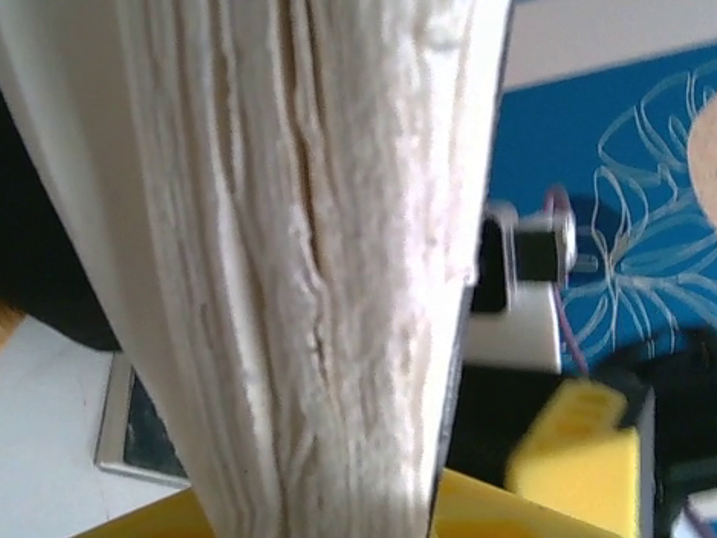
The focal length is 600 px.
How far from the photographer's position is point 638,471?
0.16 metres

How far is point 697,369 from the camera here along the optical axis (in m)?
0.27

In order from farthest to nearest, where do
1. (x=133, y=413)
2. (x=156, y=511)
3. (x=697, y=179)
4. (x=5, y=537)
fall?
(x=697, y=179), (x=133, y=413), (x=5, y=537), (x=156, y=511)

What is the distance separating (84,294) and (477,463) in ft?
0.61

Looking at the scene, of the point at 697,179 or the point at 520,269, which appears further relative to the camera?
the point at 697,179

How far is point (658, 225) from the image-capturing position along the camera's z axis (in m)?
0.73

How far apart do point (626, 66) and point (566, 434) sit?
2.328 ft

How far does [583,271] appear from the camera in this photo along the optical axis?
748mm

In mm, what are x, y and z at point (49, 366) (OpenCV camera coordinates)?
(-172, 54, 326)

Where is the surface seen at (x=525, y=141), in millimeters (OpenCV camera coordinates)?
(213, -164, 777)

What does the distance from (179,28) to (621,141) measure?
2.578ft

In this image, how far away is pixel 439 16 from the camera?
1.86 inches

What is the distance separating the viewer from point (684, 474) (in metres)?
0.27

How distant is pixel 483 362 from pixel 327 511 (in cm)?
19.0

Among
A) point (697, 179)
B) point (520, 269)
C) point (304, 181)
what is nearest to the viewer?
point (304, 181)

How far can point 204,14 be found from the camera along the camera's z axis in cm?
4.6

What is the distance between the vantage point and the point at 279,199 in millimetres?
50

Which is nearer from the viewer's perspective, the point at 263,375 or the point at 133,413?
the point at 263,375

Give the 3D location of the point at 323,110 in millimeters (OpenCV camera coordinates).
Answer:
(-3, -13, 49)

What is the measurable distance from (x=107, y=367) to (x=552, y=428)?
29.0 centimetres

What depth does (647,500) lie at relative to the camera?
16.5cm

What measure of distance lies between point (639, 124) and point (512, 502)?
0.76 meters

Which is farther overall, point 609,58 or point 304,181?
point 609,58
